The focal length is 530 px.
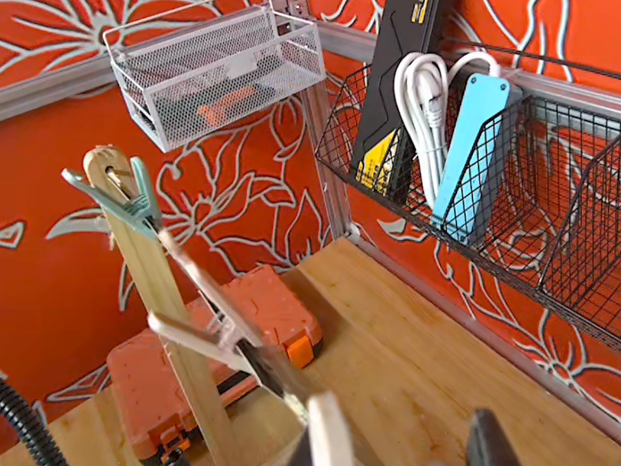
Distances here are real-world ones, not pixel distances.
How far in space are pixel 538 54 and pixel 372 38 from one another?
0.920 feet

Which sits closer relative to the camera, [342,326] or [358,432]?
[358,432]

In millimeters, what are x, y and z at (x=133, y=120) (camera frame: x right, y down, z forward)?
(-242, -155, 788)

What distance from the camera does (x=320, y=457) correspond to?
8.8 cm

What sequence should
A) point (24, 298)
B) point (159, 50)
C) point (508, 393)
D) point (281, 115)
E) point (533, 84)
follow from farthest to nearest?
point (281, 115)
point (24, 298)
point (159, 50)
point (508, 393)
point (533, 84)

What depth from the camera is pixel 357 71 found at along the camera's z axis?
780 millimetres

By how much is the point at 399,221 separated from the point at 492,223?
1.161 feet

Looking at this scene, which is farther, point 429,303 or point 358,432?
point 429,303

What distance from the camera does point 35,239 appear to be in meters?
0.83

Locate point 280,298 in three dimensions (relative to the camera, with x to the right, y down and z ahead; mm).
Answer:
(-38, 88, 876)

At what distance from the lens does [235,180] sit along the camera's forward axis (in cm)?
95.3

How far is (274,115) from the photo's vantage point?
939mm

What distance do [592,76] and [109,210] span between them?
16.51 inches

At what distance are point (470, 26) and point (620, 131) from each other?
0.690 ft

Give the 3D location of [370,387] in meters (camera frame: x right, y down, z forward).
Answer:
(0.091, 0.194, 0.776)

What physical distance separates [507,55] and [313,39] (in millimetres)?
316

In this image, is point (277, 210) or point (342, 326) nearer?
point (342, 326)

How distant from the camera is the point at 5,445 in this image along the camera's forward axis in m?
0.93

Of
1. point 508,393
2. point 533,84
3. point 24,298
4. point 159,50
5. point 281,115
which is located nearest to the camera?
point 533,84

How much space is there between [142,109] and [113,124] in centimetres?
9.7

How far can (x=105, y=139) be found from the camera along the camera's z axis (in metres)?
0.82

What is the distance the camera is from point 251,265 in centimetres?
104.0

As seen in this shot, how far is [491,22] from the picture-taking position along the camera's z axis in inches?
20.73
